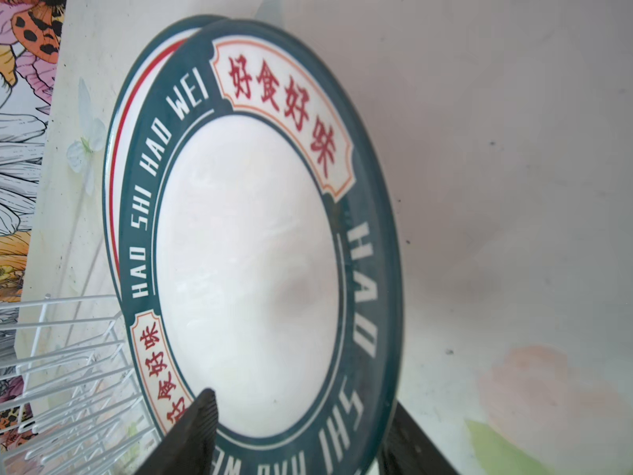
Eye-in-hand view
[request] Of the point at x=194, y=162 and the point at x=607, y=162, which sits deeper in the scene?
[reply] The point at x=194, y=162
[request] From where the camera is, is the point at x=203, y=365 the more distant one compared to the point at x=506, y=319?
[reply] Yes
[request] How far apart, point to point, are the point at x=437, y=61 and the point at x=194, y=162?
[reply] About 12.0 centimetres
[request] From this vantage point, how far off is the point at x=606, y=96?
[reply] About 8.9 centimetres
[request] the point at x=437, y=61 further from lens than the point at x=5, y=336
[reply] No
